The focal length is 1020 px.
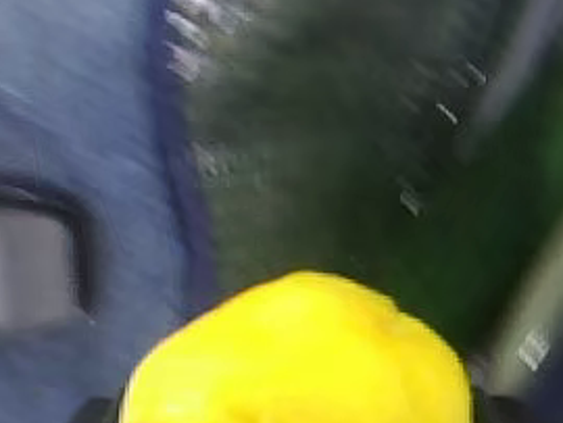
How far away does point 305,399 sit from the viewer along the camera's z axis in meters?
0.091

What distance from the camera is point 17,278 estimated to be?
0.177 metres

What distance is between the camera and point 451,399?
10.0cm

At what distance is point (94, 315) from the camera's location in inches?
7.12

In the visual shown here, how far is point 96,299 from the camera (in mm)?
181

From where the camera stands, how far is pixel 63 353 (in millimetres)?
183

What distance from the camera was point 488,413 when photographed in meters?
0.108
